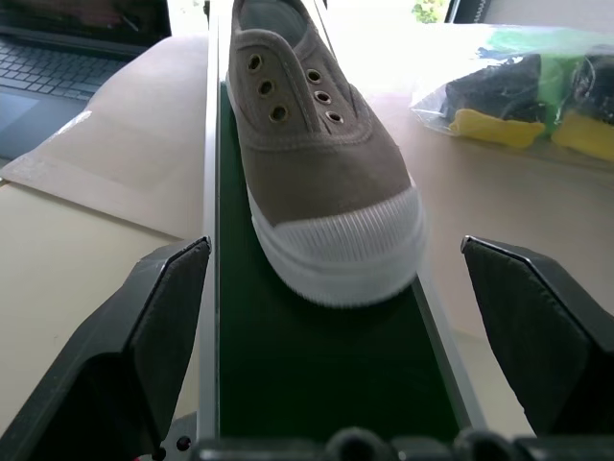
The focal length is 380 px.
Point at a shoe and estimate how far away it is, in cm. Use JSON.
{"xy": [338, 216], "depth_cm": 12.2}
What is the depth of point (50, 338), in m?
0.17
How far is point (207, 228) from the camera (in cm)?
15.4
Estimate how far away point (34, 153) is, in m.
0.27
